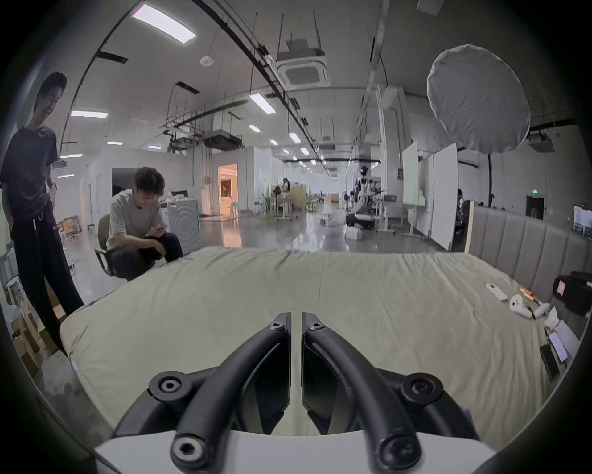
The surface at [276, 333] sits 3.2 inches from the camera.
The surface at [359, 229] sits 124.7 inches from the camera.
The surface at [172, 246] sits 44.5 inches from the camera.
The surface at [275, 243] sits 125.4 inches from the camera.
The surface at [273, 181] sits 287.6 inches from the camera.
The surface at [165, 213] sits 76.2 inches from the camera.
